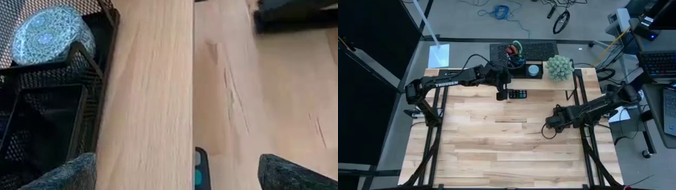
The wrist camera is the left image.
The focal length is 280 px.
Question: So is the blue-grey disc at <53, 36> left of the fingers, or right of them?
(a) right
(b) left
Answer: b

Question: End effector frame, image vertical: up or down toward the blue-grey disc at <53, 36>?
(a) up
(b) down
Answer: a

Question: What's the range from the camera to the blue-grey disc at <53, 36>?
(a) 20.9 centimetres
(b) 40.5 centimetres
Answer: a

